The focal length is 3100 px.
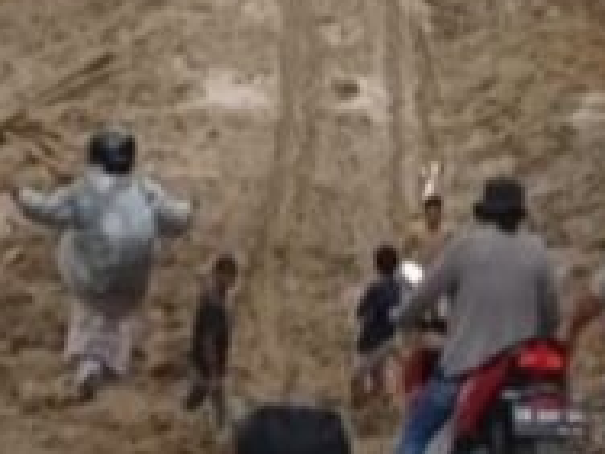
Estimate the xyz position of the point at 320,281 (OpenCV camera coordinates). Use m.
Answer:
(0.10, 0.32, 18.29)

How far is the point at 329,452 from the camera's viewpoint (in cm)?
467

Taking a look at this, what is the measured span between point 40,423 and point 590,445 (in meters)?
3.62

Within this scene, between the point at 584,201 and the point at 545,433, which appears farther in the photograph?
the point at 584,201

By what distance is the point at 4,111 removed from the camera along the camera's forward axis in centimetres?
2209

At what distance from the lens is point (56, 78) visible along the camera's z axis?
74.3 ft

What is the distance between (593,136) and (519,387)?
10.4 m

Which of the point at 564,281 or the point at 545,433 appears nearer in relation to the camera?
the point at 545,433

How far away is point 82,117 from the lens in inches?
848

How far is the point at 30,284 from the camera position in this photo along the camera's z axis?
17.5 meters

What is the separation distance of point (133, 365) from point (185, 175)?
15.5ft

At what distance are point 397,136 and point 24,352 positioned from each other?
20.4 ft

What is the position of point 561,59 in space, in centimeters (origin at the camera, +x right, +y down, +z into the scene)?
(191, -123, 2291)

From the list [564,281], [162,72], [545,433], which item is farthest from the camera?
[162,72]

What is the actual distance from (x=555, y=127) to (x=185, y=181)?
8.94ft

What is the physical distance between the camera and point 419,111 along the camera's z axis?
73.8ft

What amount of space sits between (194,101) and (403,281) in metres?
8.00

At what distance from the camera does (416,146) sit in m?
21.6

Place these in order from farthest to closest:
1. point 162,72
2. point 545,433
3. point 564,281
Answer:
point 162,72, point 564,281, point 545,433

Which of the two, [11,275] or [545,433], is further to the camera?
[11,275]

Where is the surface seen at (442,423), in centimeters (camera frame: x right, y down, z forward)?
(47, 66, 1044)

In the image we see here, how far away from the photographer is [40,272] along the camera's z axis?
1764 centimetres

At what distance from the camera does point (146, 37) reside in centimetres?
2335
